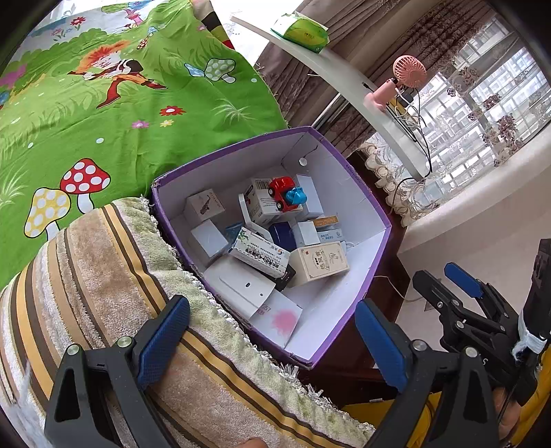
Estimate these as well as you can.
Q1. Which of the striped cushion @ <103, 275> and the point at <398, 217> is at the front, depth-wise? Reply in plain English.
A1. Of the striped cushion @ <103, 275> and the point at <398, 217>, nearest the camera position is the striped cushion @ <103, 275>.

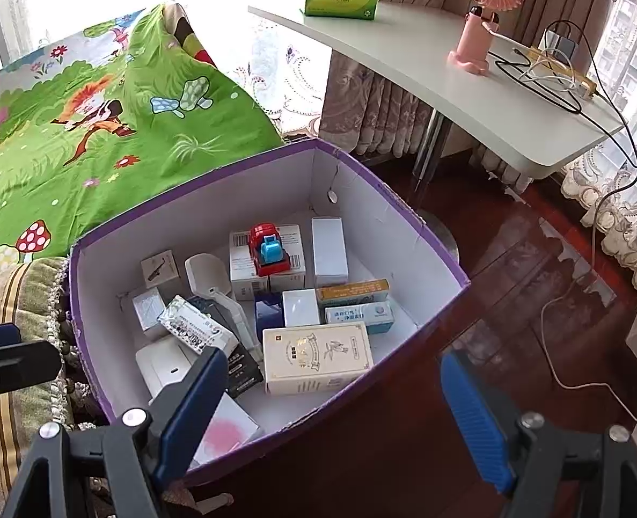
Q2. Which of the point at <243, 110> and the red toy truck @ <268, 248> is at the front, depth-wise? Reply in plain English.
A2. Of the point at <243, 110> and the red toy truck @ <268, 248>, nearest the camera position is the red toy truck @ <268, 248>.

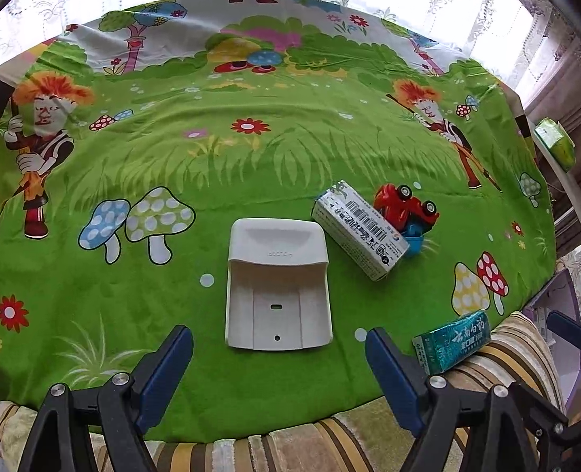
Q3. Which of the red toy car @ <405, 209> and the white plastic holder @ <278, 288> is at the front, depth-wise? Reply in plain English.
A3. Of the red toy car @ <405, 209> and the white plastic holder @ <278, 288>, nearest the camera position is the white plastic holder.

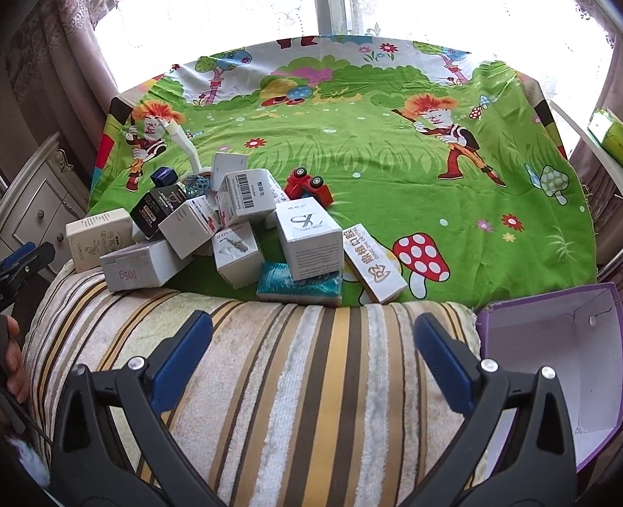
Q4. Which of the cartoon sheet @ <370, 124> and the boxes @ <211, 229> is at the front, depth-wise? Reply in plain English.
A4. Of the cartoon sheet @ <370, 124> and the boxes @ <211, 229>, nearest the camera position is the boxes.

